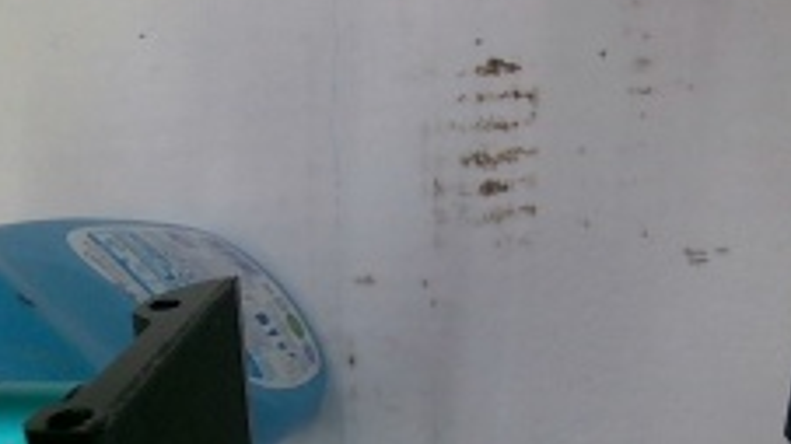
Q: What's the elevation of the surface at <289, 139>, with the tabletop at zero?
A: 0 millimetres
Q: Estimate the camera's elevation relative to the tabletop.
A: 294 millimetres
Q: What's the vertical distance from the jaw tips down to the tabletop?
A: 180 millimetres
